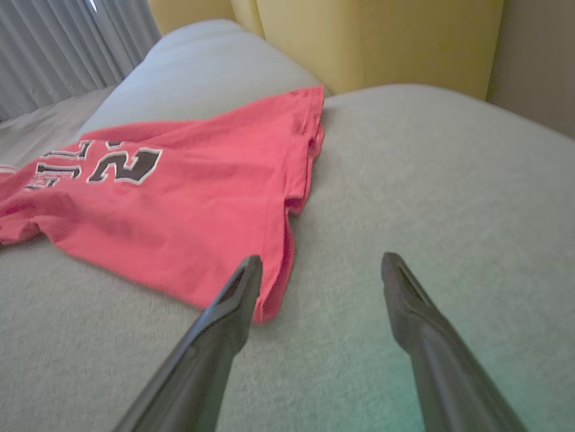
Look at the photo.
Which one is more distant from the lens: the spot at pixel [535, 51] or the spot at pixel [233, 404]?
The spot at pixel [535, 51]
What's the depth to the spot at pixel [128, 274]? No need to be exact. Write numbers in words.
One hundred ninety-four millimetres
Taking depth into account, what's the distance between the spot at pixel [121, 308] and the spot at pixel [333, 293]? No need to be exact. Write numbers in words.
One hundred twenty-seven millimetres
How much distance separates the camera from the spot at pixel [333, 293]? No need to be exact. Write numbers in words.
One hundred sixty-one millimetres
